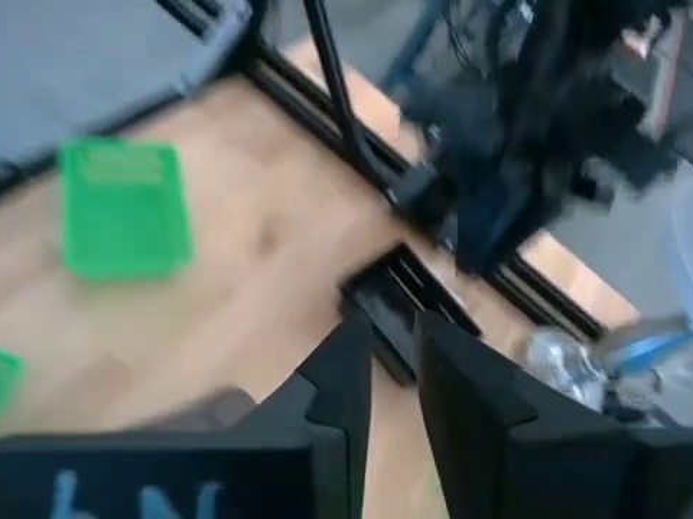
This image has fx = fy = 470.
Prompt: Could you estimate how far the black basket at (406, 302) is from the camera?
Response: 0.603 m

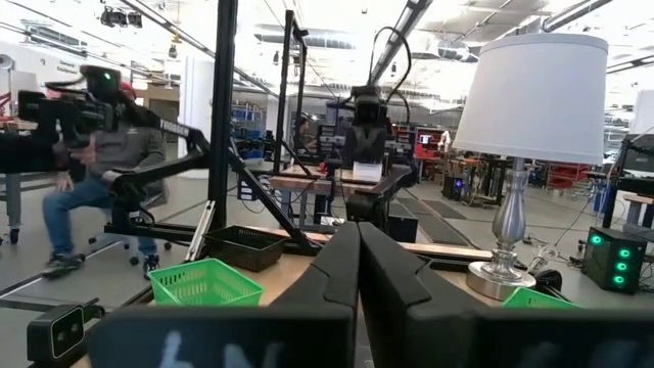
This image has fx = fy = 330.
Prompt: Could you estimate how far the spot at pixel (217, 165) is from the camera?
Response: 0.798 m

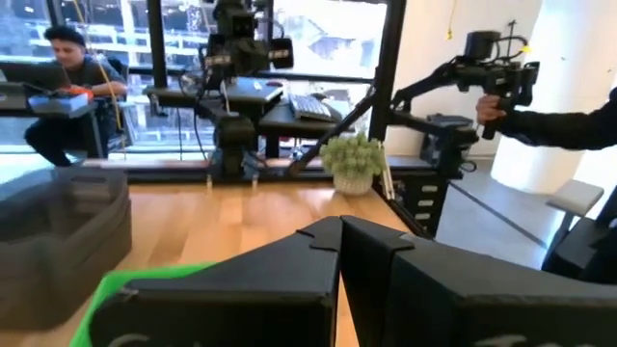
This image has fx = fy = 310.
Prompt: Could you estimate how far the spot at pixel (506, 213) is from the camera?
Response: 2.384 m

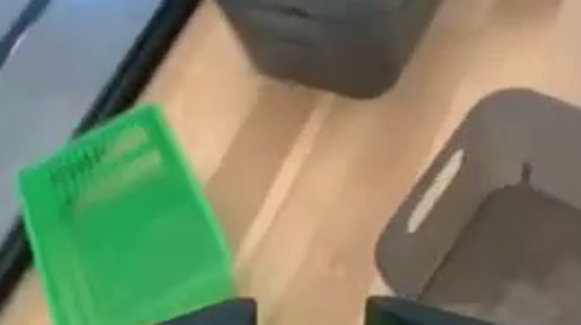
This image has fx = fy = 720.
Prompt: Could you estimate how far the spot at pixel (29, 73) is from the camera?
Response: 1.943 m

